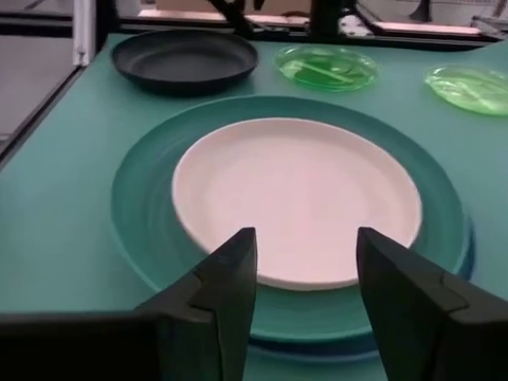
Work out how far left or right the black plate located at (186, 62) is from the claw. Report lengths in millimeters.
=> left 140
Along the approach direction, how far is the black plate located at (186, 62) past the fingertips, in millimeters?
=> 422
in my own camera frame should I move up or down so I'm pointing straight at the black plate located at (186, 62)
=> up
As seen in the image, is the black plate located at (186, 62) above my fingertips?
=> yes
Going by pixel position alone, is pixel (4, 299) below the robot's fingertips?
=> yes
